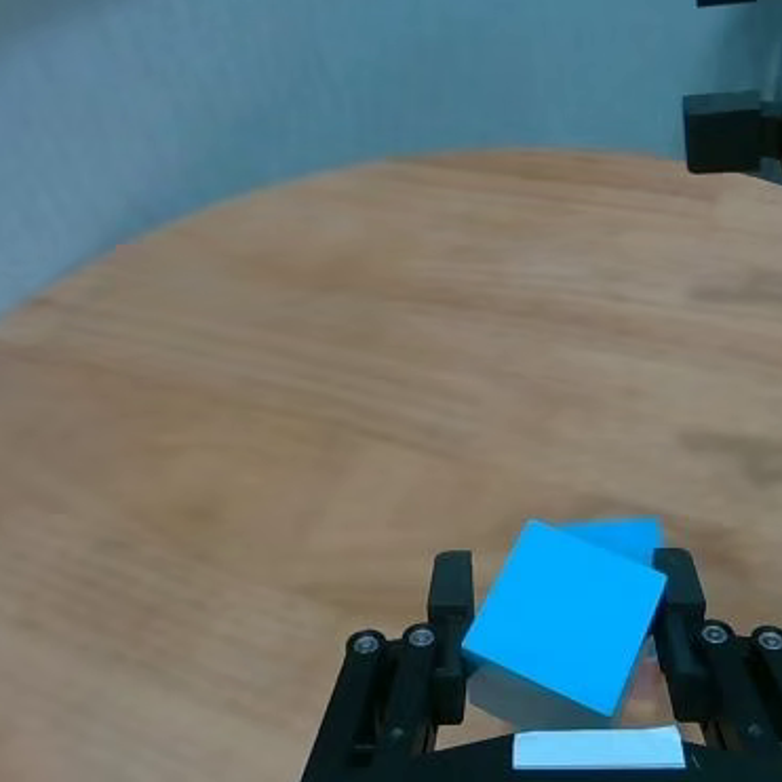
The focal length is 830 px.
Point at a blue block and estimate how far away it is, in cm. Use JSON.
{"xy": [555, 639], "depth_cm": 14.7}
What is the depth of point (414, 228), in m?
0.454
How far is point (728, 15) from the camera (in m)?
1.071
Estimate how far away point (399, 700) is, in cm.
13.4
